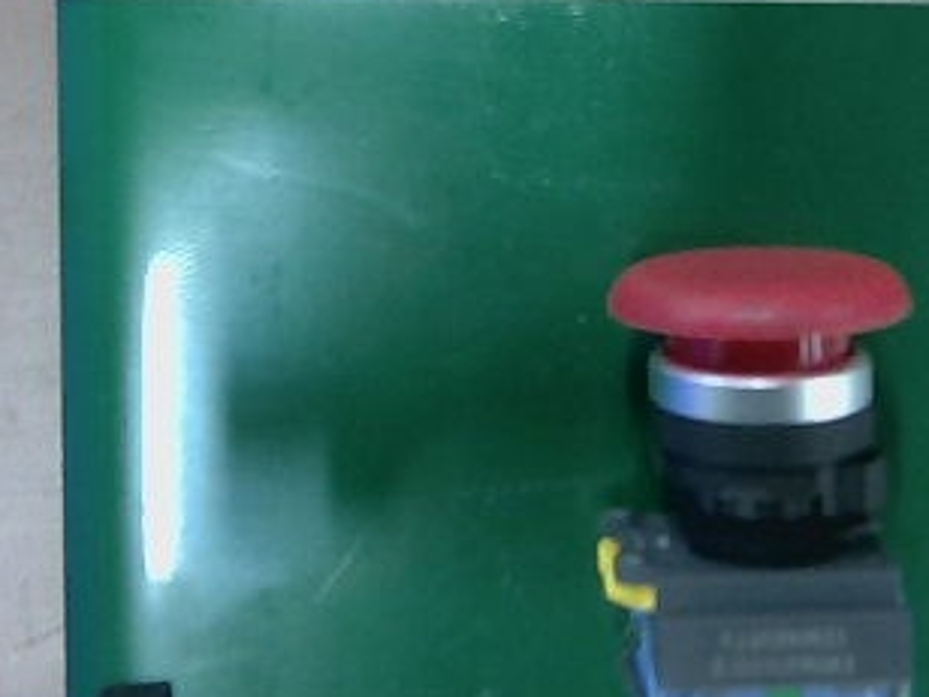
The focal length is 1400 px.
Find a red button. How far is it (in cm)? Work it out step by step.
Pixel: (731, 309)
Opposite edges: (610, 310), (909, 310)
Size in pixels = 909 − 610 = 299 px
Real size ≈ 4.3 cm
Distance = focal length × real size ÷ size in pixels = 1400 × 4.3 ÷ 299 = 20.1 cm
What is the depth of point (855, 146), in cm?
20.6
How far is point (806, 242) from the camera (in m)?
0.208
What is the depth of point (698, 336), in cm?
19.7
